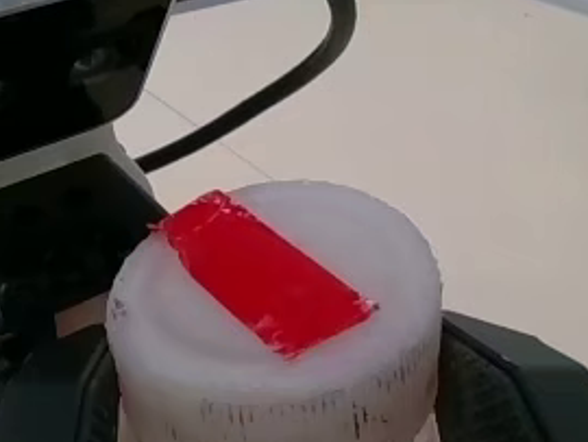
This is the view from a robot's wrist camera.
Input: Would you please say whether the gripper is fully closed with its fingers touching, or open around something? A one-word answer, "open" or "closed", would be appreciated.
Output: Open
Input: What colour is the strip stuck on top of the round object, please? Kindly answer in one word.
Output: Red
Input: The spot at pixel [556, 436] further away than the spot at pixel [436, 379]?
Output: No
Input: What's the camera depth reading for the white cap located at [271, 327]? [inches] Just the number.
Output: 3.4
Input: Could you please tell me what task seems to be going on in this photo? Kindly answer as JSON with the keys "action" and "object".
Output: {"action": "gripping or holding", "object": "round white cap-like object with a strip of tape on top"}
